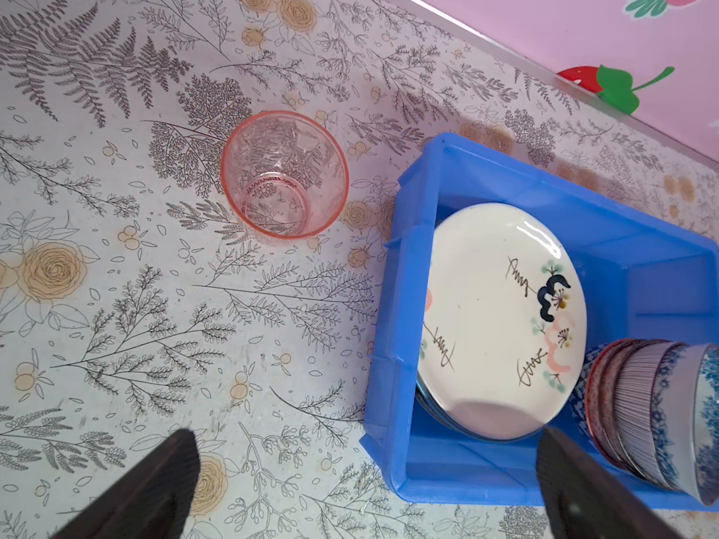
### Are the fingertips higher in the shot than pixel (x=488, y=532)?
yes

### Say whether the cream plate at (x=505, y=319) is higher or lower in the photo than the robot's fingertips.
higher

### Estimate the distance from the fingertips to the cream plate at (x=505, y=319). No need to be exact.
about 11 in

